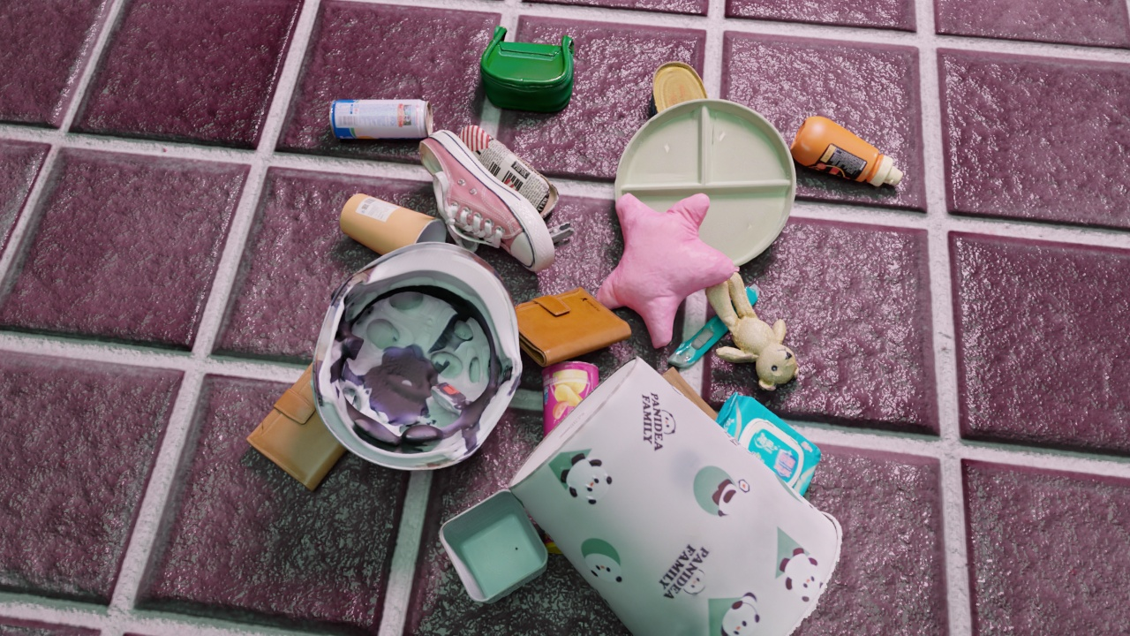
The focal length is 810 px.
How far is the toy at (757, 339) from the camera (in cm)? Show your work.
Edges: (705, 289), (791, 379)
Real size ~ 15.2 cm
Apparent size = sqrt((791 - 705)**2 + (379 - 289)**2) = 124 px
Depth = focal length * real size / apparent size = 810 * 15.2 / 124 = 99.3 cm
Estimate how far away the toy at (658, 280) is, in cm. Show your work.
Edges: (667, 209), (666, 345)
Real size ~ 16.7 cm
Apparent size = sqrt((667 - 666)**2 + (345 - 209)**2) = 136 px
Depth = focal length * real size / apparent size = 810 * 16.7 / 136 = 99.5 cm
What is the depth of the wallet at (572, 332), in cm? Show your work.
Edges: (521, 347), (617, 315)
Real size ~ 12.3 cm
Apparent size = sqrt((617 - 521)**2 + (347 - 315)**2) = 101 px
Depth = focal length * real size / apparent size = 810 * 12.3 / 101 = 98.6 cm
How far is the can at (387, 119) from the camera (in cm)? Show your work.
Edges: (329, 119), (433, 119)
Real size ~ 14.4 cm
Apparent size = 433 - 329 = 104 px
Depth = focal length * real size / apparent size = 810 * 14.4 / 104 = 112.2 cm
